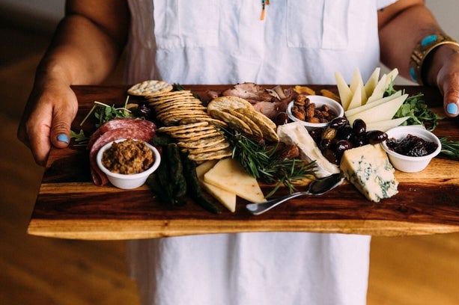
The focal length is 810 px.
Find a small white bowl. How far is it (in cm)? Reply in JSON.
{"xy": [128, 177], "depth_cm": 91.2}
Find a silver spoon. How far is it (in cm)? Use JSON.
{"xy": [311, 190], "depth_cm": 93.4}
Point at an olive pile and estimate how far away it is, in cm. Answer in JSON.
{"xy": [344, 137], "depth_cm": 99.9}
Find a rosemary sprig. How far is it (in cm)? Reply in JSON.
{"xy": [268, 162], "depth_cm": 96.1}
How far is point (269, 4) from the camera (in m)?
1.123
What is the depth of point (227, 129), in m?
1.001
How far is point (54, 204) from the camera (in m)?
0.902
